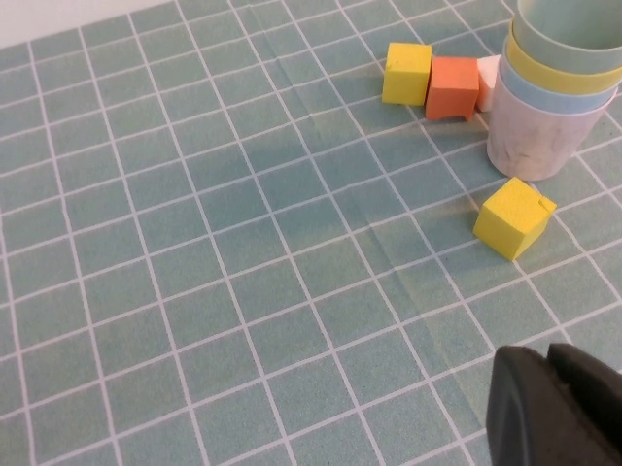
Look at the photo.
Of point (410, 39) and point (420, 148), the camera is closer to point (420, 148).
Of point (357, 89) and point (486, 348), the camera is closer to point (486, 348).
The depth of point (470, 407) is 364 mm.
In camera coordinates, point (40, 321) has a depth of 405 mm.
The scene depth at point (123, 330) is 400 mm.
The segment joining point (410, 39) and point (486, 348) has a length of 315 mm.
The distance separating point (470, 407) and point (40, 321) is roughly 289 mm.
